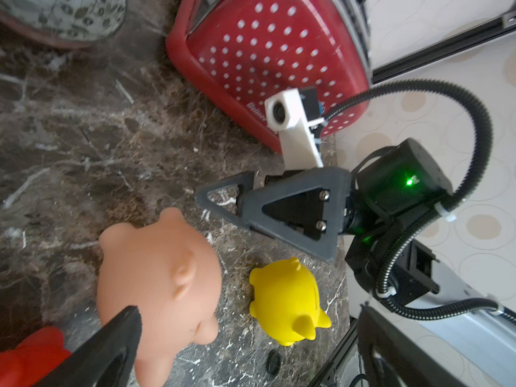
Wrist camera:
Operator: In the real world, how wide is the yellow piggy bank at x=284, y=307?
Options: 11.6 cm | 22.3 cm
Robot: 11.6 cm
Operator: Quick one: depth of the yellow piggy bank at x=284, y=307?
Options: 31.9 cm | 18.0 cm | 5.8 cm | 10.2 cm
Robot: 31.9 cm
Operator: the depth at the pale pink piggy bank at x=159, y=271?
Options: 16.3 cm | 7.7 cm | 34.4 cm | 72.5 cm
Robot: 16.3 cm
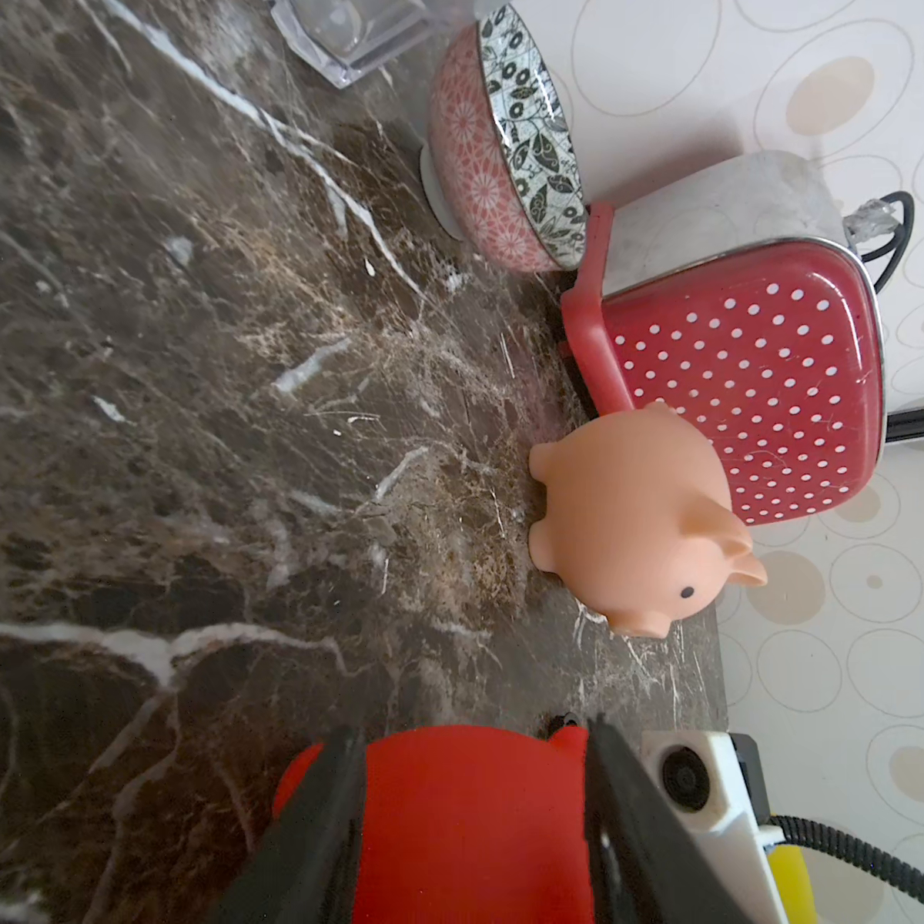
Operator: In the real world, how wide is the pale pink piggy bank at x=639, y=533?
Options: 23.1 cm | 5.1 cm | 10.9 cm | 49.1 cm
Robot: 10.9 cm
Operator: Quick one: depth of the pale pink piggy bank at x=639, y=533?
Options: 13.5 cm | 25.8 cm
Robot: 25.8 cm
